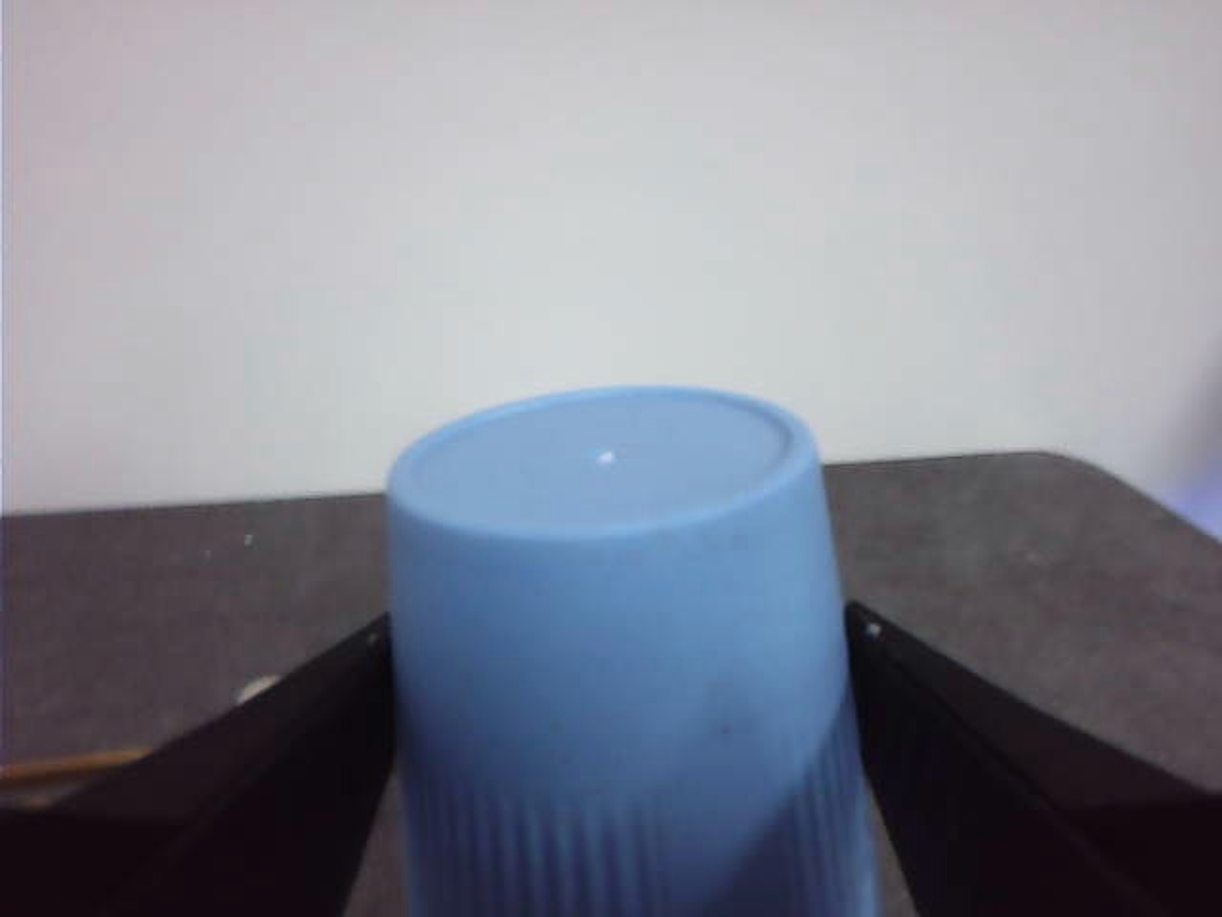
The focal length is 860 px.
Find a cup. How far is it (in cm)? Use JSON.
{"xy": [631, 726], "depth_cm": 9.3}
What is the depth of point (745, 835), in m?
0.10
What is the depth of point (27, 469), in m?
0.59
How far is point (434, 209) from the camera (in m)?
0.59
